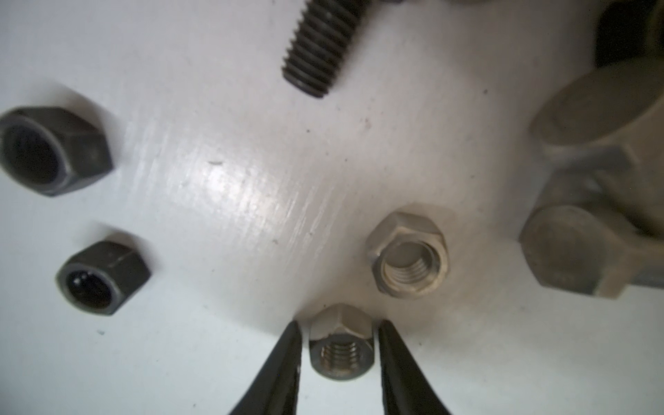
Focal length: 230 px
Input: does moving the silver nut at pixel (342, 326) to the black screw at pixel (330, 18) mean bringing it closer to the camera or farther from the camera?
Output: closer
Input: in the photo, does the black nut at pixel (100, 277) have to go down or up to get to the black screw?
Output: up
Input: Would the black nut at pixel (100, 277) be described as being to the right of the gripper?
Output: nope
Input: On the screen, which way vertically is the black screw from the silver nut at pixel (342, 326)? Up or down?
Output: up
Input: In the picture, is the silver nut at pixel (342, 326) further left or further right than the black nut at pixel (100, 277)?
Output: right
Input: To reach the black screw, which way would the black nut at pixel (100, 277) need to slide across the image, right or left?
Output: right
